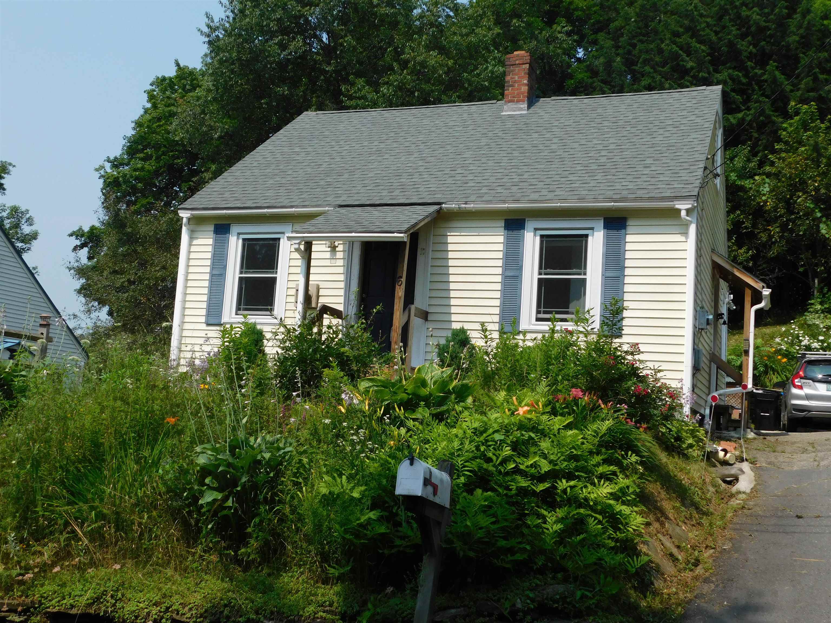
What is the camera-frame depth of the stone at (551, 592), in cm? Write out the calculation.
Edges: (534, 595), (574, 589)
True size across the view ~ 26.6 cm
Size in pixels = sqrt((574 - 534)**2 + (595 - 589)**2) = 40 px
Focal length ~ 960 px
Depth = focal length * true size / size in pixels = 960 * 26.6 / 40 = 638.4 cm
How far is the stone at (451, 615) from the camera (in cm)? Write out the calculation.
Edges: (432, 619), (469, 609)
True size across the view ~ 25.1 cm
Size in pixels = sqrt((469 - 432)**2 + (619 - 609)**2) = 38 px
Depth = focal length * true size / size in pixels = 960 * 25.1 / 38 = 634.1 cm
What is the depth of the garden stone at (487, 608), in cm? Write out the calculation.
Edges: (475, 607), (502, 609)
True size across the view ~ 17.4 cm
Size in pixels = sqrt((502 - 475)**2 + (609 - 607)**2) = 27 px
Depth = focal length * true size / size in pixels = 960 * 17.4 / 27 = 618.7 cm
